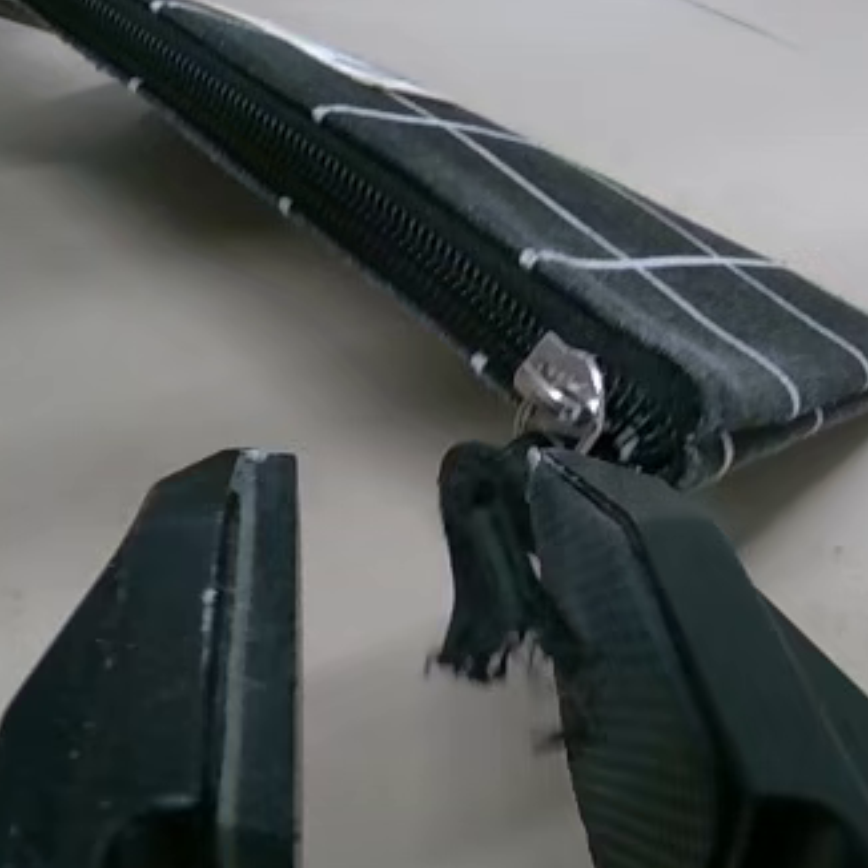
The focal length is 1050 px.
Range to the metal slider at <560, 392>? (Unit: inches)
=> around 4.8 in
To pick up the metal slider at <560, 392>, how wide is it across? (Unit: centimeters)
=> around 1.1 cm
